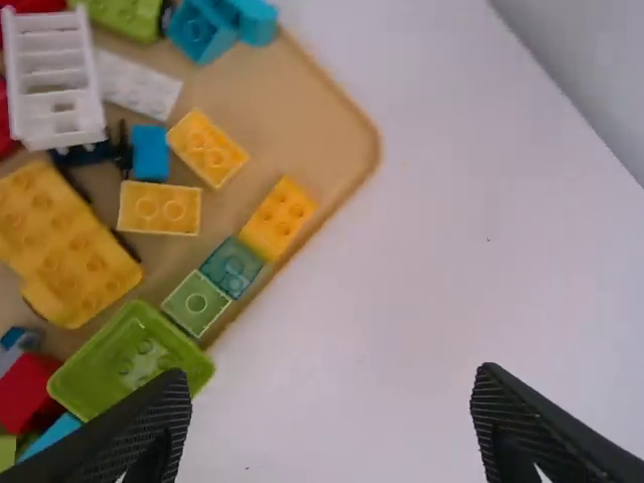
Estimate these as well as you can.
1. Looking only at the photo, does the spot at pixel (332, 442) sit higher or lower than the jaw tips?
lower
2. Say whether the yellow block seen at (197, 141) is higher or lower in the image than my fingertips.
higher
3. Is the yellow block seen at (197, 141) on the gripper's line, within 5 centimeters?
no
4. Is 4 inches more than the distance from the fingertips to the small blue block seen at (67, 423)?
no
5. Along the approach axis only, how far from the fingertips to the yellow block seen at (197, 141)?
7.9 inches
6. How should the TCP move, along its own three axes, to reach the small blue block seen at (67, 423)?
5.8 inches left, 4.4 inches down, 3.2 inches forward
